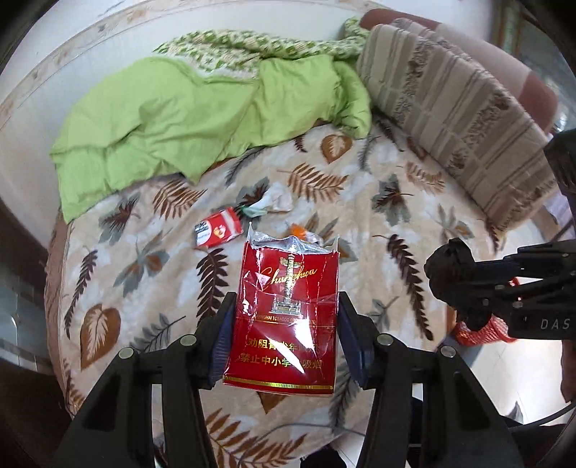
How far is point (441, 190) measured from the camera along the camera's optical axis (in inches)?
20.78

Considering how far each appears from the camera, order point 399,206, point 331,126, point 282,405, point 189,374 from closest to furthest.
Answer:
point 189,374, point 282,405, point 399,206, point 331,126

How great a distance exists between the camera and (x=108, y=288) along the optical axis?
34.9 cm

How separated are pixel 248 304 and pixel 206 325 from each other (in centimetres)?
2.3

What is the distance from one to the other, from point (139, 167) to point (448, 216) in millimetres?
807

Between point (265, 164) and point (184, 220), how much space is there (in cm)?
25.9

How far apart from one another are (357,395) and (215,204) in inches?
18.41

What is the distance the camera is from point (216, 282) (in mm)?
374

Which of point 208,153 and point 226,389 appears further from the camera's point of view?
point 208,153

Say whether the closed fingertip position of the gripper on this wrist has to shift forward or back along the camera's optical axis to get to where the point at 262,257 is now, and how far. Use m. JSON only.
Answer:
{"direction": "back", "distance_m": 0.019}

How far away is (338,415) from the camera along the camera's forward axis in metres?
0.254

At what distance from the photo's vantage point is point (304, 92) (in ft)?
1.864

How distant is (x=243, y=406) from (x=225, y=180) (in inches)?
19.26

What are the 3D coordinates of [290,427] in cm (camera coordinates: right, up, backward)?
(0.5, -27.9, -24.1)

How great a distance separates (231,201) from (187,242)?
0.139 meters

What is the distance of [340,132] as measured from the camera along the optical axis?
2.233ft

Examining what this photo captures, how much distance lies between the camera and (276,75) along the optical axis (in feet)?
1.822

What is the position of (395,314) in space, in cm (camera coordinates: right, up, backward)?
(19.1, -13.0, -34.0)

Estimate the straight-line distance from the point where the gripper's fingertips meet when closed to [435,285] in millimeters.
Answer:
114

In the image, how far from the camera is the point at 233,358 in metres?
0.092

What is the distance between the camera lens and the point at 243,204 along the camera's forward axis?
0.482m

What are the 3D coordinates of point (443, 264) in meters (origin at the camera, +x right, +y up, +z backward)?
(0.119, -0.019, -0.138)

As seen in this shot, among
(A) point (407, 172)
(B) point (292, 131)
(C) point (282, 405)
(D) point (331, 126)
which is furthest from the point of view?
(D) point (331, 126)

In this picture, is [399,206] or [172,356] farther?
[399,206]

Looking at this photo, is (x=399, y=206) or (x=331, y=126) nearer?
(x=399, y=206)

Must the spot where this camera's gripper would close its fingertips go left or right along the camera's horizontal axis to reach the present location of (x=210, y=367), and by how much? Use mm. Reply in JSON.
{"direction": "left", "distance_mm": 27}

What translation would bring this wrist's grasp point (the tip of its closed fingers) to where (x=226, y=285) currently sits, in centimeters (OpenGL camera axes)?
(-10.5, -4.5, -24.2)
